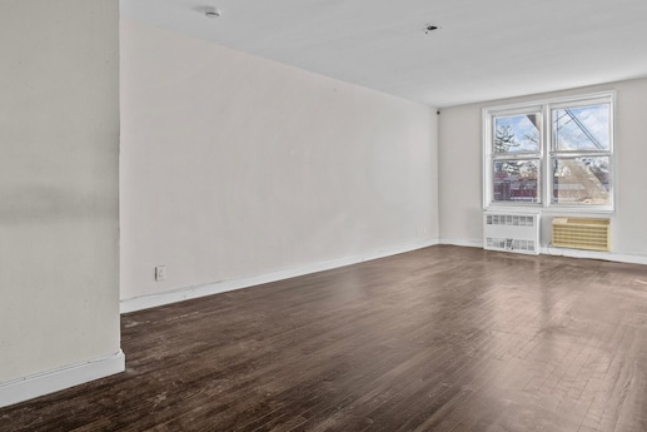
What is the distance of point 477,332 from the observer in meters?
3.34

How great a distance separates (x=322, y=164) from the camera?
19.0 feet

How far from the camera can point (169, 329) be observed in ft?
11.2

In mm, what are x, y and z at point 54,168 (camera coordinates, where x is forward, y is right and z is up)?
(2434, -1517, 270)

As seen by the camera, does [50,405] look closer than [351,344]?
Yes

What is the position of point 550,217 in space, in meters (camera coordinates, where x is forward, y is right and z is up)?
(6.98, 3.65, -0.01)

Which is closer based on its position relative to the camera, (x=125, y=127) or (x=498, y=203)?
(x=125, y=127)

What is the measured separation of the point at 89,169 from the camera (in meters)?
2.57

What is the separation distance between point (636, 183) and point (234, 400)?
635 centimetres

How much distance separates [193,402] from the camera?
2.30 meters

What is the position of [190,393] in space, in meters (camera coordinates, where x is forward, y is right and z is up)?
(2.40, -0.72, -0.96)

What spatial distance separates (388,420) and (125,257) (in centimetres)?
274

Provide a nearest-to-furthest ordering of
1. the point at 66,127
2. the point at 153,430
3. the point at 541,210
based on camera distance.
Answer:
the point at 153,430
the point at 66,127
the point at 541,210

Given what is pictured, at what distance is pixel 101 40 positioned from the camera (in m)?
2.59

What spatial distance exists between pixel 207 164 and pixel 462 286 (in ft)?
10.1

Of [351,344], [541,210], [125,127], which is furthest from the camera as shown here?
[541,210]

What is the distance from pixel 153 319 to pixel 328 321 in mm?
1462

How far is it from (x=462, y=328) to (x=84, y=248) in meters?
2.73

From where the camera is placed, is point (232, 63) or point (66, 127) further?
point (232, 63)

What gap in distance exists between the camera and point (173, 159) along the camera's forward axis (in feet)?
13.6

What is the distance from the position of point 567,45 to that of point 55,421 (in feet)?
17.3

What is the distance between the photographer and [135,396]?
2369 millimetres

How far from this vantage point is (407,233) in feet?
24.5
